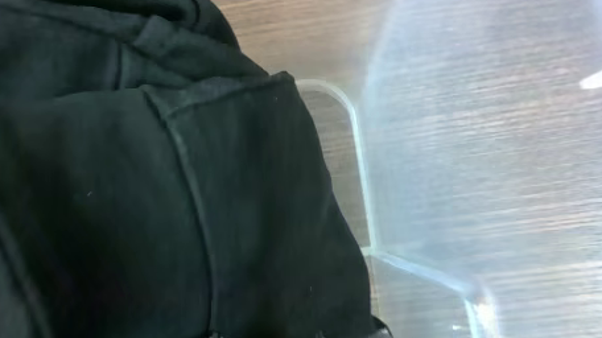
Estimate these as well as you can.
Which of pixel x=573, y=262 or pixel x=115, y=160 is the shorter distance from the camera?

Pixel x=115, y=160.

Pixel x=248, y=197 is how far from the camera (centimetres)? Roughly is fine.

11 cm.

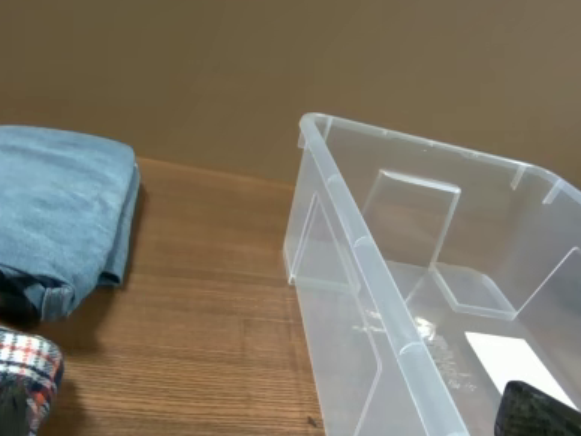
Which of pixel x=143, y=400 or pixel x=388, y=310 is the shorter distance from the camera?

Pixel x=388, y=310.

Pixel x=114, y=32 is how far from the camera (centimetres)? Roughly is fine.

52 cm.

